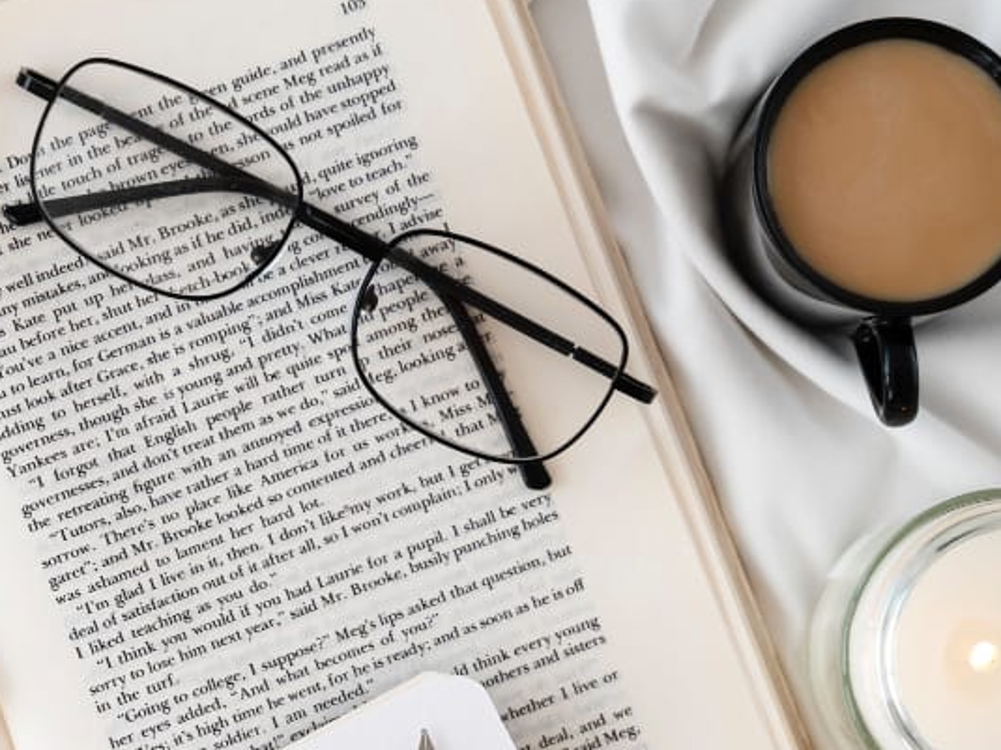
Say the depth of the eyeglass frame. Give it in millimetres. Return JSON.
=> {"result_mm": 445}
Estimate the camera's range to the black coffee mug. Give it in millimetres. Return JSON.
=> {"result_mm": 423}
Report the depth value at the clear glass jar. Give it in millimetres. Return JSON.
=> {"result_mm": 425}
